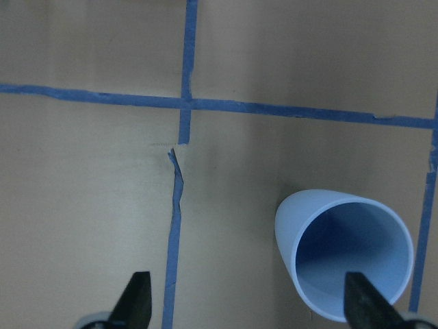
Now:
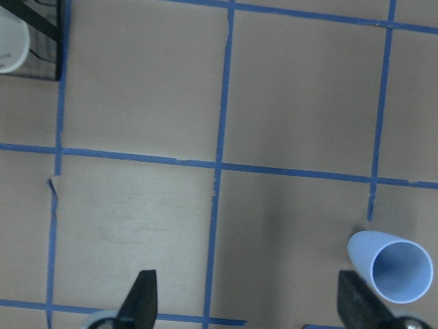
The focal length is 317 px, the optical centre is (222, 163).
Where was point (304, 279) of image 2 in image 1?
out of view
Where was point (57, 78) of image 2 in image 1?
out of view
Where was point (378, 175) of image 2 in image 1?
out of view
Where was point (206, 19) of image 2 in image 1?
out of view
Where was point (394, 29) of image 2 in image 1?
out of view
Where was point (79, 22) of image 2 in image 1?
out of view
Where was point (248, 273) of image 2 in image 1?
out of view
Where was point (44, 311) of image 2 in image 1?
out of view
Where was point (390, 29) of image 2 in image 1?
out of view
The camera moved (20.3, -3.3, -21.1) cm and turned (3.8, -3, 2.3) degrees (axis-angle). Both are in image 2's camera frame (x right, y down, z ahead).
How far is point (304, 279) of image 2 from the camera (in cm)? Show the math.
Match in image 1: out of view, so can't triangulate
Depth by eye: about 50.0 cm
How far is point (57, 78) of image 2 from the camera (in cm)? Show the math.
Match in image 1: out of view, so can't triangulate
Depth by eye: about 49.0 cm
